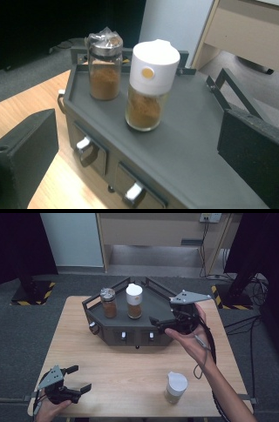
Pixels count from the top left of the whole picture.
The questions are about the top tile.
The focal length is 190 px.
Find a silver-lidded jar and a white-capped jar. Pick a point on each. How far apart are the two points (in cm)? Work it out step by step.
Silver-lidded jar: pixel (104, 65), depth ≈ 33.1 cm
White-capped jar: pixel (151, 85), depth ≈ 26.6 cm
Gap across the image ≈ 8.1 cm
Depth gap = 33.1 − 26.6 = 6.5 cm
Straight-line distance = √(gap across the image² + depth gap²) = √(8.1² + 6.5²) = 10.4 cm
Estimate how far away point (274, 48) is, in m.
1.283
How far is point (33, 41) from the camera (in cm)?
155.4
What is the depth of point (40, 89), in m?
0.590
